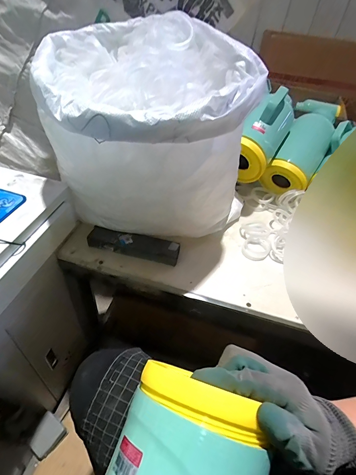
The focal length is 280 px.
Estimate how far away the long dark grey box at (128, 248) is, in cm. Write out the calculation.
Endpoints: (88, 234), (178, 255)
Actual size ≈ 20.6 cm
Size in the image = √((178 − 88)² + (255 − 234)²) = 92 px
Distance = focal length × actual size / size in the image = 280 × 20.6 / 92 = 62.7 cm
